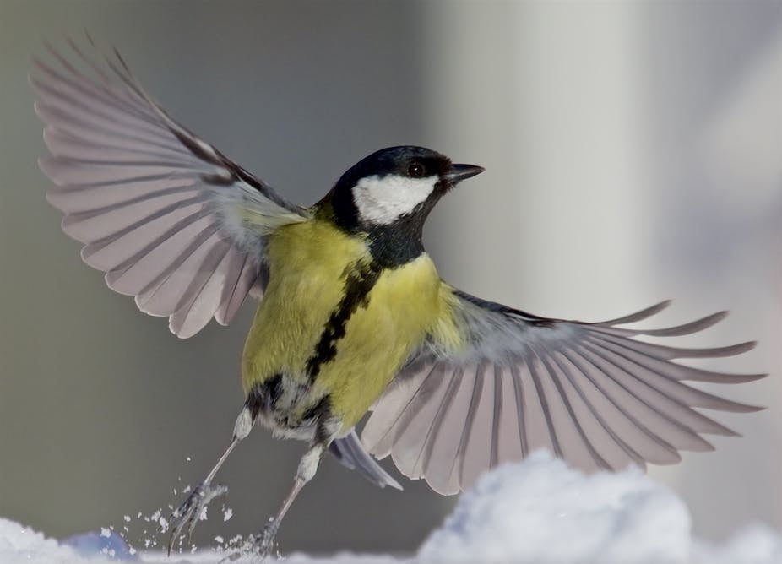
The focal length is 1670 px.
Estimate how far from the lens the great tit is. Give it in centimetres.
about 38.2 cm
